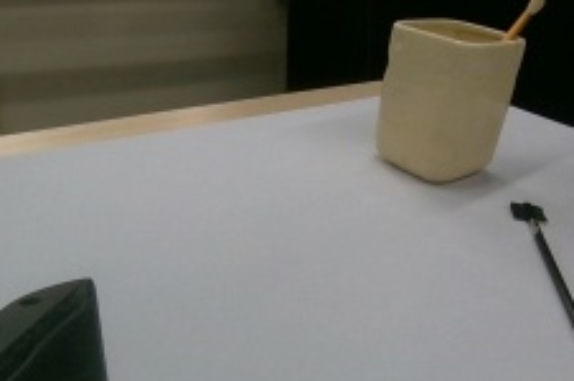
Q: Taking min over x of the image's centre point and the cream square cup, which would be picked, the centre or the object?
[A] the centre
[B] the object
A: A
Q: If the cream square cup were pushed a little toward the right edge of the frame, would it get farther from the centre?
[A] no
[B] yes
A: B
